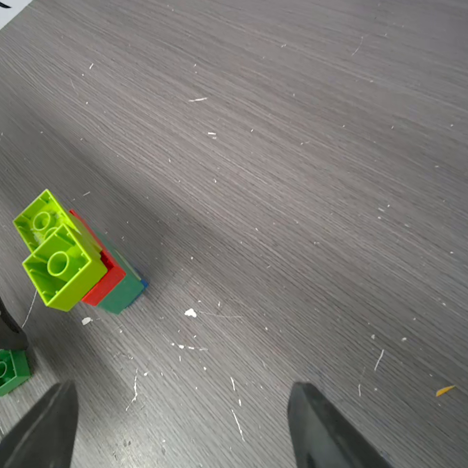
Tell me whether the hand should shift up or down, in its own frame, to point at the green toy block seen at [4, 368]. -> down
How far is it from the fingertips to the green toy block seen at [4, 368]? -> approx. 280 mm
